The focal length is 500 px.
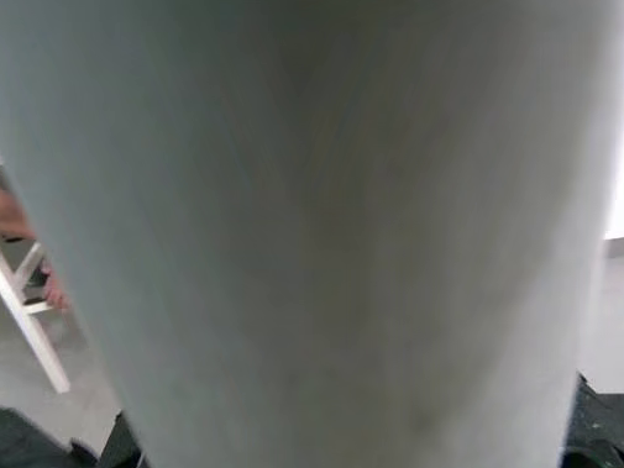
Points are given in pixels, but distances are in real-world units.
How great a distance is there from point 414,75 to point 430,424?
36 millimetres

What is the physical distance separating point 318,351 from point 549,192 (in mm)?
27

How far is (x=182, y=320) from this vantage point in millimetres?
51

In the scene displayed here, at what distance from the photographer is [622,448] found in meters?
0.063

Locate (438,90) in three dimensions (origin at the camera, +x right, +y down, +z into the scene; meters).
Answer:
(0.010, -0.012, 0.042)

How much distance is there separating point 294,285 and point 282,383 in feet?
0.038

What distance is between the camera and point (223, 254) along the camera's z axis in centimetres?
4.5

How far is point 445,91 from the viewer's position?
42 millimetres

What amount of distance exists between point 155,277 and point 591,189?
45 millimetres

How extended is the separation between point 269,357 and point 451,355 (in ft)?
0.059

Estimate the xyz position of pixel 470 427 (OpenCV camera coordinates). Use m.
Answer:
(0.017, 0.021, 0.055)

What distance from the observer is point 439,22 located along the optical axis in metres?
0.041

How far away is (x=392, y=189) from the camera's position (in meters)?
0.043

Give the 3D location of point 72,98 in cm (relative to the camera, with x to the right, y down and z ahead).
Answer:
(-2.3, -1.3, 4.6)

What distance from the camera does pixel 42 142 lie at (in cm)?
5.4

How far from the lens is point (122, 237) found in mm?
50

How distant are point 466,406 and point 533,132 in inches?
1.14

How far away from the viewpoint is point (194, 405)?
0.056m
